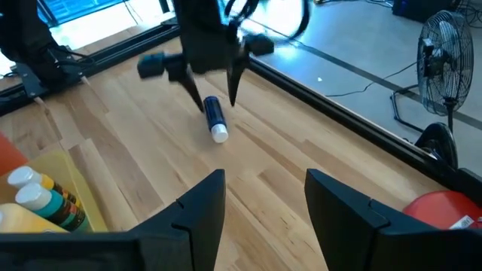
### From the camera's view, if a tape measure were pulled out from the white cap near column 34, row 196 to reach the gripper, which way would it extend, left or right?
Right.

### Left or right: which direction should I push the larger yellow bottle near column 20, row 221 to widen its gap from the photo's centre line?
Left.

